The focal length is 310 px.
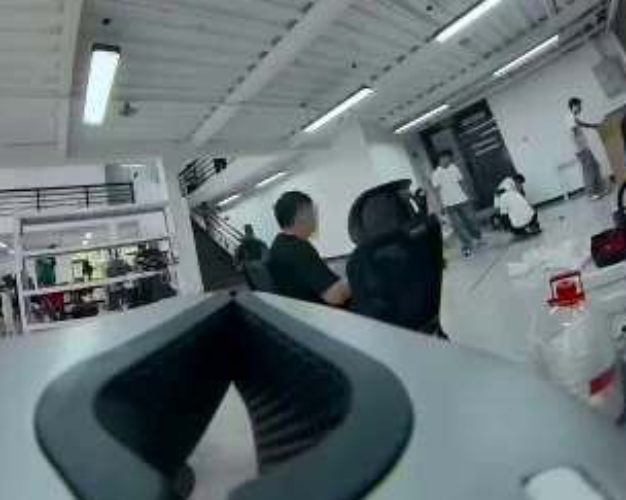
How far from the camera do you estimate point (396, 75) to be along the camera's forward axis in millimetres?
3899

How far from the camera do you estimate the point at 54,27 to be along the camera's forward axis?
51.15 inches

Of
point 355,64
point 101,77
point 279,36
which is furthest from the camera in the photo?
point 355,64

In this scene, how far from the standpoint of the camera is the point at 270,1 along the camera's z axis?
1.884m

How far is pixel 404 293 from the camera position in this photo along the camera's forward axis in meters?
1.062

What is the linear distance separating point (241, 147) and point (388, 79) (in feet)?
8.274

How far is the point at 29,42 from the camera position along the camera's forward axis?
51.69 inches

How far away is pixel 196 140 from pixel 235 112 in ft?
3.638

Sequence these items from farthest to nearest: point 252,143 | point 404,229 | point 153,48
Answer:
point 252,143 > point 153,48 > point 404,229

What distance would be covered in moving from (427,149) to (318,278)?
5039mm

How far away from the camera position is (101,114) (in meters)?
2.138

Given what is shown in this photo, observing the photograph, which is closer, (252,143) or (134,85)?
(134,85)

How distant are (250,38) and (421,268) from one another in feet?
8.108

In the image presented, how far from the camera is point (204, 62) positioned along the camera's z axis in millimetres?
2464

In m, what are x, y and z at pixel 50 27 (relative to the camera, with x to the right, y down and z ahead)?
(-1.841, -1.461, 1.278)

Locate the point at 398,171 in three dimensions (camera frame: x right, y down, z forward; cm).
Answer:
(153.1, -130.1, 541.3)

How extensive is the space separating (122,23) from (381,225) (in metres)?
2.290

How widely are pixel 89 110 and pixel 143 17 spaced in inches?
39.06

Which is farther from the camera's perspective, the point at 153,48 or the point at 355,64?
the point at 355,64

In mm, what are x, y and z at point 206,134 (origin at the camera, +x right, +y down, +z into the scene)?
(-1476, -1582, 3967)

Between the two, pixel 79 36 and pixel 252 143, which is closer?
pixel 79 36

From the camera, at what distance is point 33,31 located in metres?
1.238

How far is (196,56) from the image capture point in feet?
7.617
